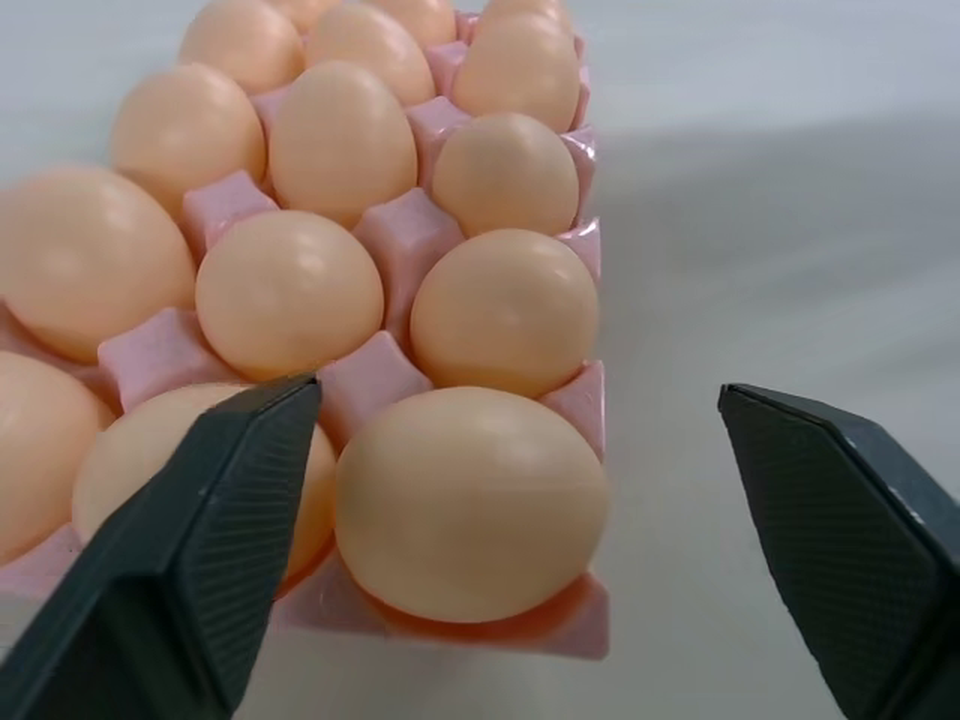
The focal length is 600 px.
Width of the corner egg seen at <473, 503> greater than 7 cm?
No
How far away from the viewer does the corner egg seen at <473, 503> sit, in cm? Reply in plain English.
In camera coordinates, the corner egg seen at <473, 503> has a depth of 8.5 cm.
